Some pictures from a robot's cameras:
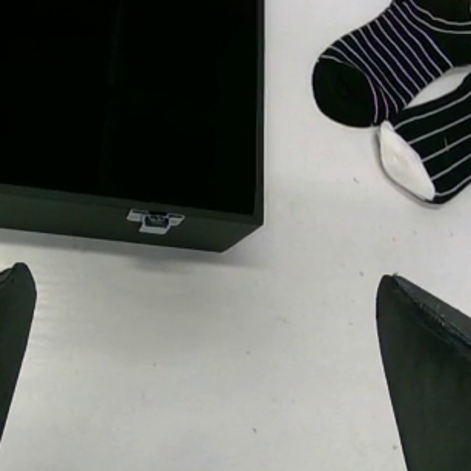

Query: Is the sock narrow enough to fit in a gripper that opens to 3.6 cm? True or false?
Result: False
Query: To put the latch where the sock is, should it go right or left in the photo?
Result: right
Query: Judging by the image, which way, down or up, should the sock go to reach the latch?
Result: down
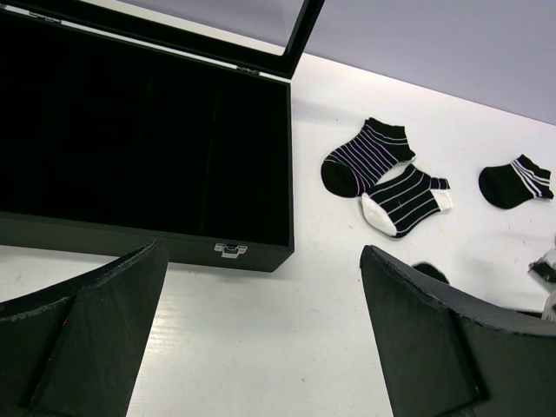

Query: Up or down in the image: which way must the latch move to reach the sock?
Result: up
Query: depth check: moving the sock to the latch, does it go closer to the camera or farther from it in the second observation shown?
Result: closer
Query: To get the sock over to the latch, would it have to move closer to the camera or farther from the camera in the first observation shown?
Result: closer
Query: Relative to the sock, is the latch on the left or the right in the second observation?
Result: left
